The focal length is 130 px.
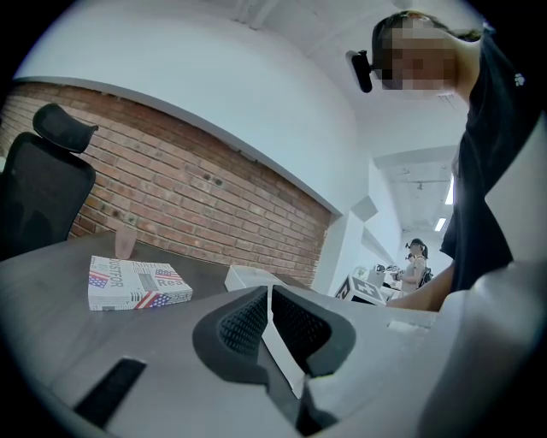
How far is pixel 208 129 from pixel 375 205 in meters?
1.564

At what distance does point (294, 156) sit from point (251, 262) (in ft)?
2.521

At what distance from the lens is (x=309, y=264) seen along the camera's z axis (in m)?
1.150

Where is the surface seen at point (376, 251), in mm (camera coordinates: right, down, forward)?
(2257, 715, 2357)

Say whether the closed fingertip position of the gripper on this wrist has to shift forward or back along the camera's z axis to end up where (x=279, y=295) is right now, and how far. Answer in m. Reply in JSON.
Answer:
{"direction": "back", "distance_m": 0.020}

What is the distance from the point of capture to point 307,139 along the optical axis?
2.878ft

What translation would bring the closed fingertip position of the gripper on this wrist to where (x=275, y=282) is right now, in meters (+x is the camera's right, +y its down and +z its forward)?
(0.000, 0.206, 0.387)

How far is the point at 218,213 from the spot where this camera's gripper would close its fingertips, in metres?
0.684

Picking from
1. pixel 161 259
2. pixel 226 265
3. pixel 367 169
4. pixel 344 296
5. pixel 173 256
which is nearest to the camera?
pixel 344 296

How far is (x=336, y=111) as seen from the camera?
3.732ft

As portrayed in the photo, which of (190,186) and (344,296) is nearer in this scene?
(344,296)

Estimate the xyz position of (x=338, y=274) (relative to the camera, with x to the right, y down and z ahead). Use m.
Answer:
(0.595, 0.508, 1.072)

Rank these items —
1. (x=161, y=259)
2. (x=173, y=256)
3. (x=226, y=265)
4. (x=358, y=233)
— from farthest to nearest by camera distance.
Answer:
(x=358, y=233)
(x=226, y=265)
(x=173, y=256)
(x=161, y=259)

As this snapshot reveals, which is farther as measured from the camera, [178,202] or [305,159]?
[305,159]

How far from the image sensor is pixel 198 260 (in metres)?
0.640

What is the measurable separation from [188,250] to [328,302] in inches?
29.57

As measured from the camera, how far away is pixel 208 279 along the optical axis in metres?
0.486

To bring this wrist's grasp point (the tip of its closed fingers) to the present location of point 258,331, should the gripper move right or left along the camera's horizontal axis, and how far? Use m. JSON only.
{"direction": "left", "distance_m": 0.019}

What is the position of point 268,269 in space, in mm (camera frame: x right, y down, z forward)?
(-36, 369, 906)

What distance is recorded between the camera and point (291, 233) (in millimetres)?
1008

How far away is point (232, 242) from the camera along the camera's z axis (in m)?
0.756

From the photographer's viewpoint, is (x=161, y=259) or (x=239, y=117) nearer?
(x=161, y=259)

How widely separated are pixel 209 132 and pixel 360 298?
887 millimetres

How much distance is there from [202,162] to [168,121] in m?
0.329

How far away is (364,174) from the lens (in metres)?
1.089

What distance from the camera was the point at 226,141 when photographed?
64.9 centimetres

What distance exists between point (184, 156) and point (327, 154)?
3.537 feet
